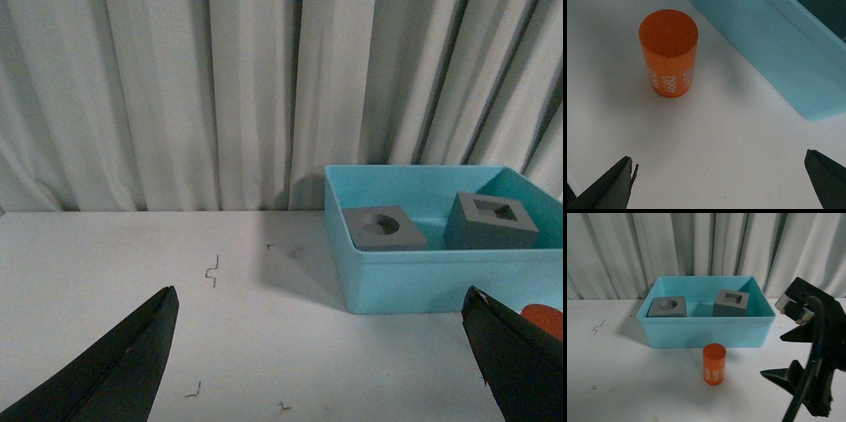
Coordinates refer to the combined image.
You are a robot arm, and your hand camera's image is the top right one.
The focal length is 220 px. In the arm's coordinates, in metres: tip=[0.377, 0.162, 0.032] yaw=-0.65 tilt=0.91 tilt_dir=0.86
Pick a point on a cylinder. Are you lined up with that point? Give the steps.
Cylinder: at (668, 51)
Where the gripper would land if lowered vertically: (689, 178)
Error right in the picture ≈ -0.024 m
Error up in the picture ≈ 0.086 m
Picture right, in the arm's axes = (cos(yaw), sin(yaw)) = (cos(-0.65), sin(-0.65)) = (0.796, -0.605)
Picture up, in the arm's axes = (-sin(yaw), cos(yaw)) = (0.605, 0.796)
Move = error right × picture right + error up × picture up = -0.024 × (0.796, -0.605) + 0.086 × (0.605, 0.796) = (0.033, 0.083) m
New position = tip + move = (0.377, 0.162) + (0.033, 0.083) = (0.410, 0.245) m
Length of the move = √(0.033² + 0.083²) = 0.089 m
Lined up (within 0.02 m)? 0.089 ≥ 0.02, so no
